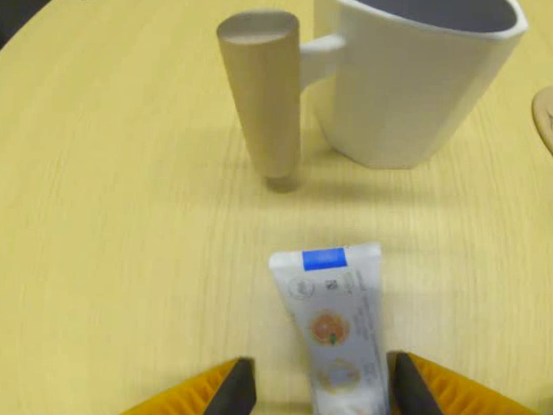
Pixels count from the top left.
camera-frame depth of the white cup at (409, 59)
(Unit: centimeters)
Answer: Approx. 10.1 cm
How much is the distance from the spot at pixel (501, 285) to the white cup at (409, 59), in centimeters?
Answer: Approx. 14.4 cm
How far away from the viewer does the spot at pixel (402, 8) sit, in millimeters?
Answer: Approx. 142 mm
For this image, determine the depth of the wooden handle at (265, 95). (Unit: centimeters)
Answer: Approx. 10.9 cm
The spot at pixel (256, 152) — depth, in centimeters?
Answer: Approx. 14.7 cm
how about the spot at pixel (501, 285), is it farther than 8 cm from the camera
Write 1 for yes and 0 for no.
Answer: 1
